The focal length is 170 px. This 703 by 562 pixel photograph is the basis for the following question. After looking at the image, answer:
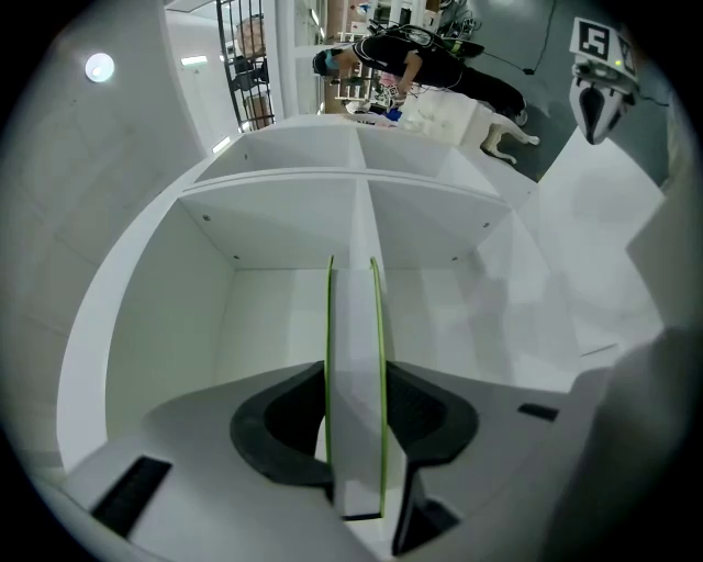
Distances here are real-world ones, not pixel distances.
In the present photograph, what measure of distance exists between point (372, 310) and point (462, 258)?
43.3cm

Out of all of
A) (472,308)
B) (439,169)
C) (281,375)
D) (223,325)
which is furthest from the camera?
(439,169)

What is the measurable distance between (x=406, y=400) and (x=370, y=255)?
0.365 feet

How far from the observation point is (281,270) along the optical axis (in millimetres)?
408

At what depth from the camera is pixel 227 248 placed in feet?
1.055

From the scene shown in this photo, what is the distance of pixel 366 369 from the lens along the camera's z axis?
84mm

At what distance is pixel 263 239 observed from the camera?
0.311 metres

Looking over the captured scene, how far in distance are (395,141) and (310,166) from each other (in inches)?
10.32

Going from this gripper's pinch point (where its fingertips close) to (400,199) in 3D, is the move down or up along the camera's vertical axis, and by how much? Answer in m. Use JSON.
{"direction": "up", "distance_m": 0.182}

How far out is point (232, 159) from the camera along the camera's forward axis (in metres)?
0.304

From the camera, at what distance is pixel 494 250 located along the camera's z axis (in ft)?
0.993

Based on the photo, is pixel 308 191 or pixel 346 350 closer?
pixel 346 350

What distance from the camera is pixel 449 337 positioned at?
0.362 meters

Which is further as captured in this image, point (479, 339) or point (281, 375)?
point (479, 339)

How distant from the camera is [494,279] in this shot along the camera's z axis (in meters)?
0.305

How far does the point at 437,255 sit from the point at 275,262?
0.405 m

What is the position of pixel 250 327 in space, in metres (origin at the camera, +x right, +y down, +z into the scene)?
(-0.228, 0.110, 0.336)

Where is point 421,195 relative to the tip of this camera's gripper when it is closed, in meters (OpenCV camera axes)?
(0.104, -0.188, 0.128)

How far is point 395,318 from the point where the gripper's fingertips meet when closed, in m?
0.285

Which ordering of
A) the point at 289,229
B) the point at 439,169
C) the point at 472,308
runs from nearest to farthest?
the point at 289,229
the point at 472,308
the point at 439,169

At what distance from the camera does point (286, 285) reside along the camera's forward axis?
1.281ft

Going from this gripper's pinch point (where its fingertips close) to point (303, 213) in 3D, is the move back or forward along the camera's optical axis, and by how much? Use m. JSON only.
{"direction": "forward", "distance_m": 0.151}

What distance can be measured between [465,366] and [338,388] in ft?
1.340

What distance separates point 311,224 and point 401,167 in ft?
1.244

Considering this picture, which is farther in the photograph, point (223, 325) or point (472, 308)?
point (472, 308)

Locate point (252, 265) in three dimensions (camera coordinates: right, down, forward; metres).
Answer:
(-0.253, -0.037, 0.386)

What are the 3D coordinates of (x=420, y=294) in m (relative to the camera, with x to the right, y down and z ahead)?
(0.178, 0.039, 0.409)
